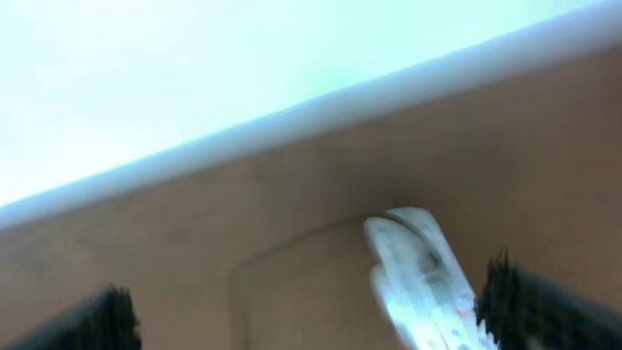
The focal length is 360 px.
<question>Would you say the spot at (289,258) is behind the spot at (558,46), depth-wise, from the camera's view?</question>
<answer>nope</answer>
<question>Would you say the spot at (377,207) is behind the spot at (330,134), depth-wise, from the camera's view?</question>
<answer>nope</answer>
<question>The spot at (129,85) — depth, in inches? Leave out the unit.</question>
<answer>16.5</answer>
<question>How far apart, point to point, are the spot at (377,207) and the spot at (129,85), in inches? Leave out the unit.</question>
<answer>12.7</answer>
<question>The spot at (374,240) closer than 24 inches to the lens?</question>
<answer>yep</answer>
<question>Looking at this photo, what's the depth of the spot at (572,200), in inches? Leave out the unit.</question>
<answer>15.2</answer>
